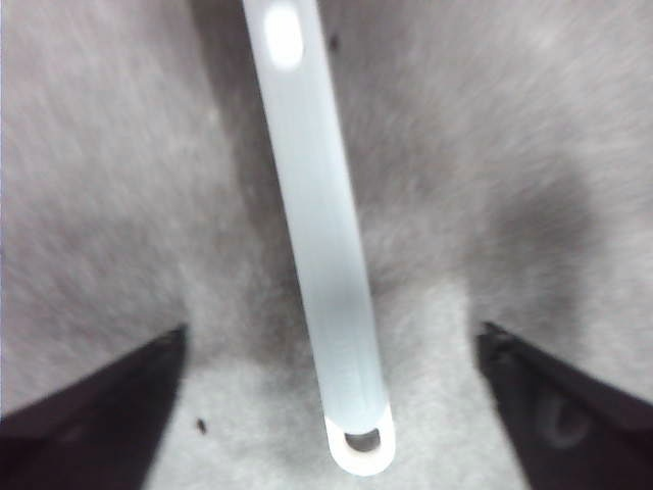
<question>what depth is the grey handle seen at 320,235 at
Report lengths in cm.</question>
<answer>Close to 12.7 cm.</answer>
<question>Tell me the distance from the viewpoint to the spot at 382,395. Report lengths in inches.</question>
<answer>About 5.3 in.</answer>
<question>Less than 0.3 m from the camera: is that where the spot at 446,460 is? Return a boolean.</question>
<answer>True</answer>
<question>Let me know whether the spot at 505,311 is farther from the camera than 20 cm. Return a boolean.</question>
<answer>False</answer>
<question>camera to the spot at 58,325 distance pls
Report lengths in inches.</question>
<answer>Maybe 5.4 in.</answer>
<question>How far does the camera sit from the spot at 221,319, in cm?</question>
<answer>Estimated at 14.0 cm.</answer>
